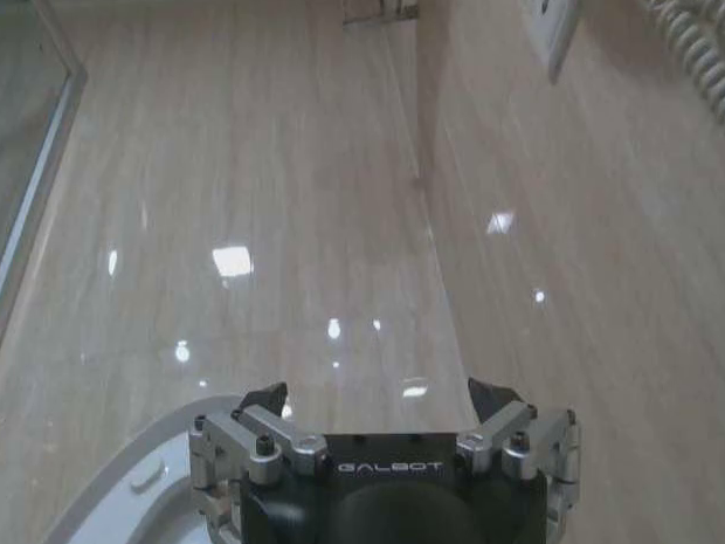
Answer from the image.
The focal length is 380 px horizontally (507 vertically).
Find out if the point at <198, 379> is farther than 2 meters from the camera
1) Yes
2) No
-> 2) No
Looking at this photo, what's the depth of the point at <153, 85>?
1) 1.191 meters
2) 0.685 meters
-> 1) 1.191 meters
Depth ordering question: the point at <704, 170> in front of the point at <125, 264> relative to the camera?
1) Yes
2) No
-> 1) Yes
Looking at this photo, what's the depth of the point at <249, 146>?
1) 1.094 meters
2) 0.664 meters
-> 1) 1.094 meters
